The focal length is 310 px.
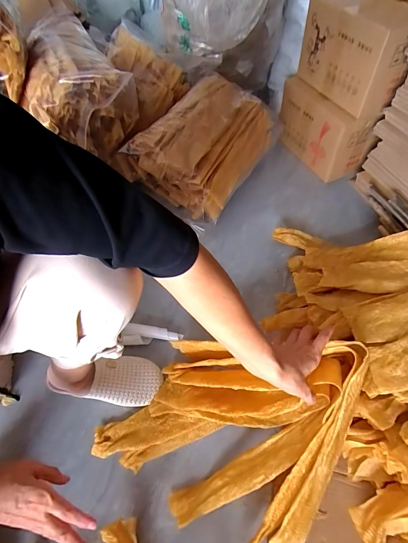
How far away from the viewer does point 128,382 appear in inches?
24.34

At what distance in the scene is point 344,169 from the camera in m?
0.924

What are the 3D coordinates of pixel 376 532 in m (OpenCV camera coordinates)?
(0.235, 0.357, 0.423)

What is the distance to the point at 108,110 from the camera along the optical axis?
2.543ft

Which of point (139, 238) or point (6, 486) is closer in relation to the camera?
point (139, 238)

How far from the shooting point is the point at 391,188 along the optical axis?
80.0 cm

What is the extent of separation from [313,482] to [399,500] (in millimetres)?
119

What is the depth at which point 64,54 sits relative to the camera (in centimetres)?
72.5

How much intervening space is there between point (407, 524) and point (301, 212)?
0.700 meters

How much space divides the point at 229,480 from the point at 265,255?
52.0 cm

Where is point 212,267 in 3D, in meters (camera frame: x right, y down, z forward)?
(0.009, -0.004, 0.334)

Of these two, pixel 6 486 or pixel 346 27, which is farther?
pixel 346 27

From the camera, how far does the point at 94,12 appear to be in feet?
4.369

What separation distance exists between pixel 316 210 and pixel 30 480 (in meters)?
0.859

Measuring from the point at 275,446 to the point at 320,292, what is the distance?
1.027 ft

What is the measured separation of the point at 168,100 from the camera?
90.5cm

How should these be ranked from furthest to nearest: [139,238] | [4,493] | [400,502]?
[400,502], [4,493], [139,238]

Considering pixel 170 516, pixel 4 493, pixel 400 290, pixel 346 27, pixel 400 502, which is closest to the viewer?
pixel 4 493

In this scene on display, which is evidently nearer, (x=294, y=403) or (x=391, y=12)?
(x=294, y=403)

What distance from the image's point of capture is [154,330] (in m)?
0.707

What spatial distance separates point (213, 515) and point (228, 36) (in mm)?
1091

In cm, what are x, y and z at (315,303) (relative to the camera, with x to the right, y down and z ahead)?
(21.9, 6.3, 61.2)

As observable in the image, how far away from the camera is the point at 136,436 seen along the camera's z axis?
58.3 centimetres
